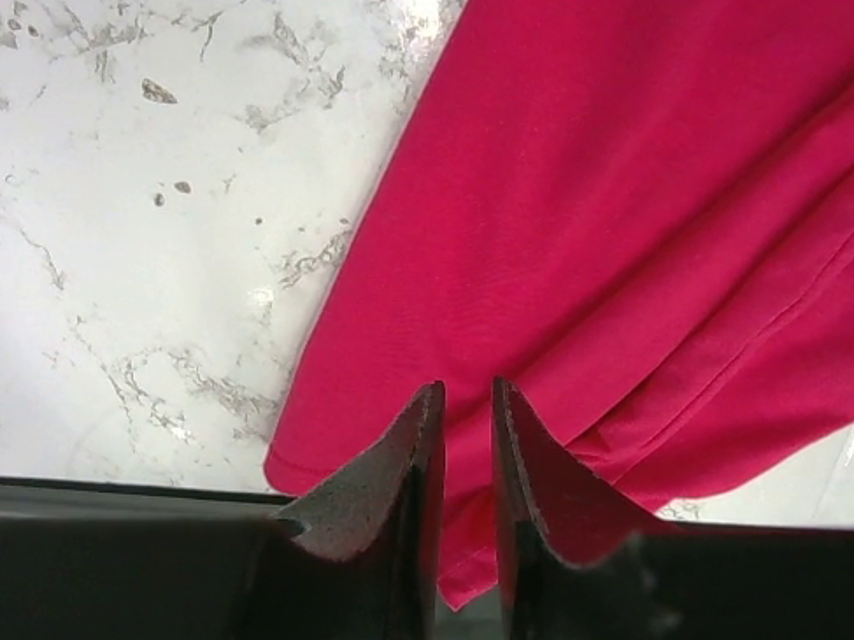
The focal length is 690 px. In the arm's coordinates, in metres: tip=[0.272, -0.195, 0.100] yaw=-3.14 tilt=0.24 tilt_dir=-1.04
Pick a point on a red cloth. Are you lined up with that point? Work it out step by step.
Red cloth: at (702, 192)
Where the gripper would land: (501, 201)
Error right in the image ≈ 0.060 m
Error up in the image ≈ 0.008 m
Image right, in the arm's axes = (cos(yaw), sin(yaw)) = (cos(-3.14), sin(-3.14)) = (-1.000, -0.002)
Image up, in the arm's axes = (-sin(yaw), cos(yaw)) = (0.002, -1.000)
Move = error right * image right + error up * image up = 0.060 * (-1.000, -0.002) + 0.008 * (0.002, -1.000) = (-0.060, -0.008) m
Goal = tip + move = (0.272, -0.195) + (-0.060, -0.008) = (0.212, -0.203) m
Length of the move = sqrt((-0.060)^2 + (-0.008)^2) = 0.061 m
Lined up (within 0.02 m)? 0.061 >= 0.02, so no
